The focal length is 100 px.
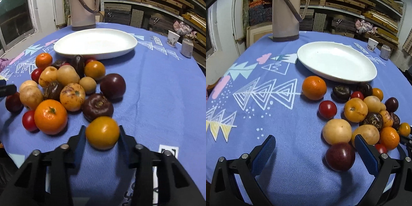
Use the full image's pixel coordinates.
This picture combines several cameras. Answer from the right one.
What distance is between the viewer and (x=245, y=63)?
28.7 cm

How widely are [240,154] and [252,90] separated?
146 millimetres

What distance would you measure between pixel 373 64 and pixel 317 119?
0.28 m

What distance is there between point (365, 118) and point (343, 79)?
90 mm

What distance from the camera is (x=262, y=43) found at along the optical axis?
1.377 feet

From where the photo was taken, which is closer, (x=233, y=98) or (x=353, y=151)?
(x=353, y=151)

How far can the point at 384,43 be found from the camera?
38.69 inches

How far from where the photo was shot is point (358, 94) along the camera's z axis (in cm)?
17.7

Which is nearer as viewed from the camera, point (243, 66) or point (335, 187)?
point (335, 187)

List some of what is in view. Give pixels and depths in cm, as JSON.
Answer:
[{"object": "dark red plum", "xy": [340, 156], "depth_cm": 9.8}]

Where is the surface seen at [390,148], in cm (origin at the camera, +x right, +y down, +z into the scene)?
(13.7, 7.5, 10.7)

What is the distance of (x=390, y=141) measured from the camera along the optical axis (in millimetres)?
108

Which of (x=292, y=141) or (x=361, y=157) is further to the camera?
(x=292, y=141)

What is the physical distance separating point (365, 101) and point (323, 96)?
0.08 m

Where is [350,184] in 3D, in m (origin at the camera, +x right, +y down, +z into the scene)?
(0.060, 0.121, 0.097)

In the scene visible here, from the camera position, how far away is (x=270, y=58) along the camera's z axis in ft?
1.00

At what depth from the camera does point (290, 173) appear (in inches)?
4.35

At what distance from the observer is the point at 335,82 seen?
0.768 ft
